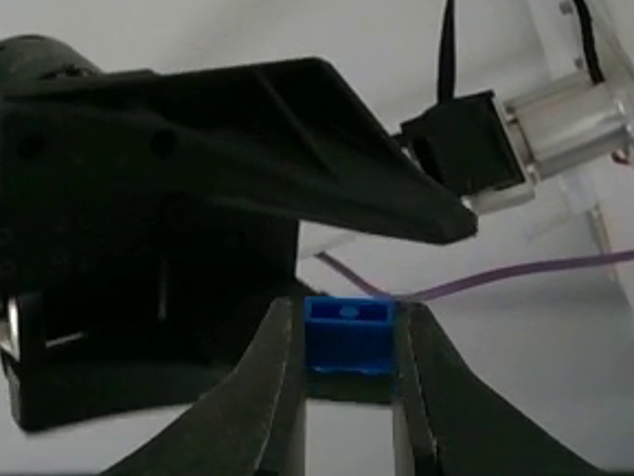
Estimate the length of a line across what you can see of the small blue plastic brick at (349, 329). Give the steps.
True size ≈ 1.2 cm
Edges: (349, 299), (349, 371)
Size in the image = 371 − 299 = 72 px
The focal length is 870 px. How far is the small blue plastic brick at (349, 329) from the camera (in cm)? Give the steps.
Distance from the camera = focal length × true size / size in the image = 870 × 1.2 / 72 = 14.5 cm
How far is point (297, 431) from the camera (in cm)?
8.6
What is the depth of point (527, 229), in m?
1.167
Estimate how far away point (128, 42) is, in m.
0.903
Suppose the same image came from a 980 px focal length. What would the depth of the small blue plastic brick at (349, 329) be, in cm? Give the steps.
Distance from the camera = focal length × true size / size in the image = 980 × 1.2 / 72 = 16.3 cm
